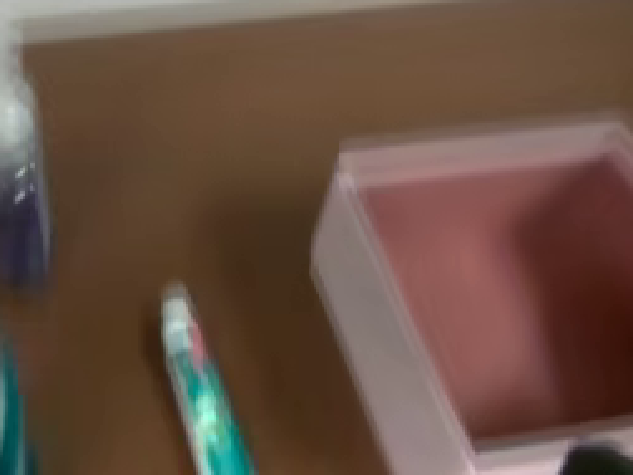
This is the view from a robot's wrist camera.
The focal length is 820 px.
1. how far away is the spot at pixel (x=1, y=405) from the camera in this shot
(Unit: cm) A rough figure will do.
31 cm
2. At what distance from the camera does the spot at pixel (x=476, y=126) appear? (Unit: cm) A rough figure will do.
66 cm
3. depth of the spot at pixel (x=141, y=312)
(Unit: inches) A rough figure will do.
20 in
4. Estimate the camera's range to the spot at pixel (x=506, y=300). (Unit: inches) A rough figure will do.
22 in
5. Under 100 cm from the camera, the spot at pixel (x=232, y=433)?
Yes
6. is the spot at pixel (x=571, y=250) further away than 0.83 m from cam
No
